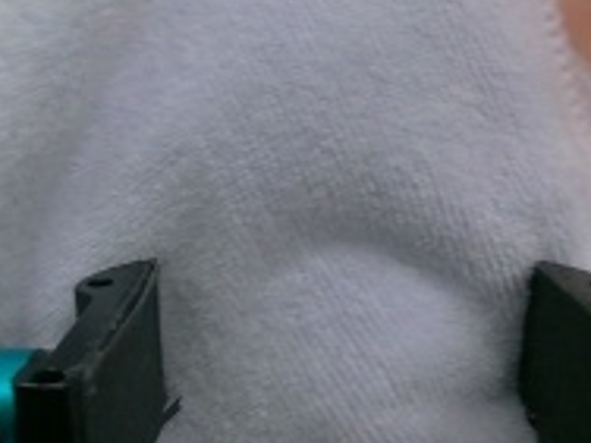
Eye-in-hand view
Estimate the true distance between the pale lilac terry towel located at (271, 139) and the point at (196, 309).
Answer: roughly 3.2 centimeters
The point at (325, 419) is how far from the camera?
Answer: It's 10.7 centimeters away.
depth of the pale lilac terry towel located at (271, 139)
Answer: It's about 11.5 centimeters away.
How far away does the point at (583, 1) sit from the point where this was shot?
Answer: The point at (583, 1) sits about 16.2 centimeters away.
Estimate the distance that separates the point at (95, 174) and the point at (583, 1).
Answer: It comes to 11.7 centimeters.
How much distance lies between the point at (488, 378) and the point at (325, 419), point to point?
Answer: About 3.0 centimeters, straight-line.
